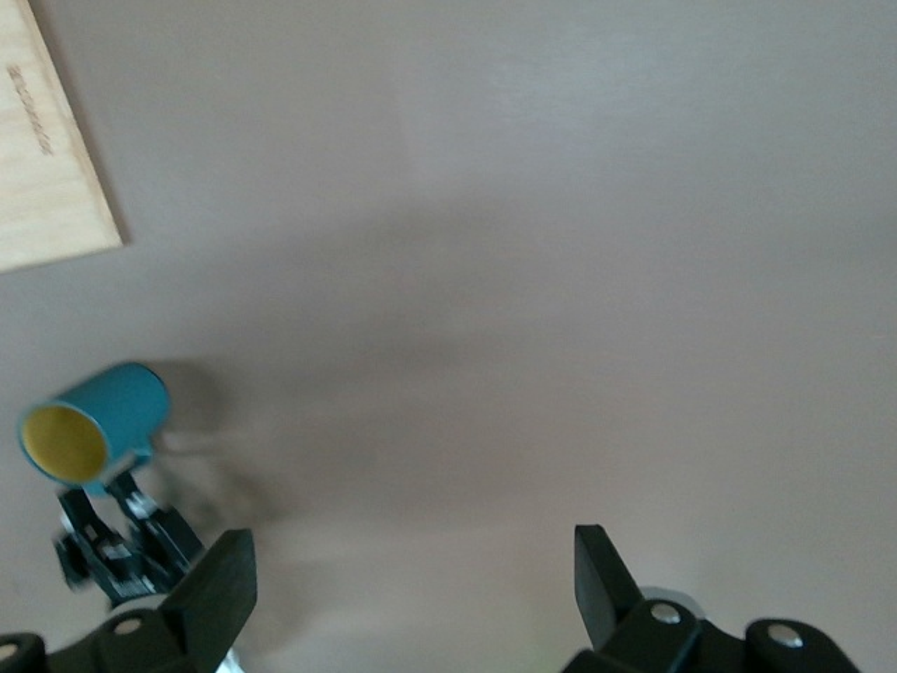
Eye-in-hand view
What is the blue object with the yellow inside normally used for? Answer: It is normally used for drinking beverages.
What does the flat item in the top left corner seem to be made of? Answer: It seems to be made of light-coloured wood.
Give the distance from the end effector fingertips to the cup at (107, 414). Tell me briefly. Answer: Something like 16.1 inches.
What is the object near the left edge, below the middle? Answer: It is a mug lying on its side.
